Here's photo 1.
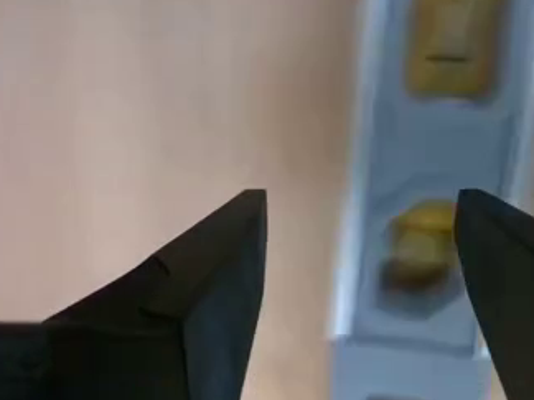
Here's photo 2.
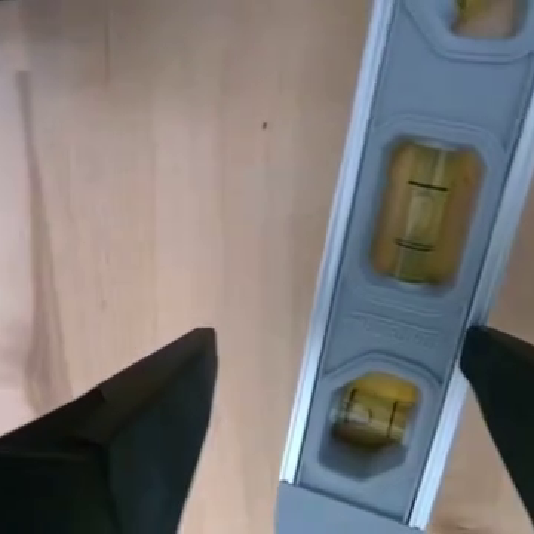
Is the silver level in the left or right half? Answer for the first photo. right
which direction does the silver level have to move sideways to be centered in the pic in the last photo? left
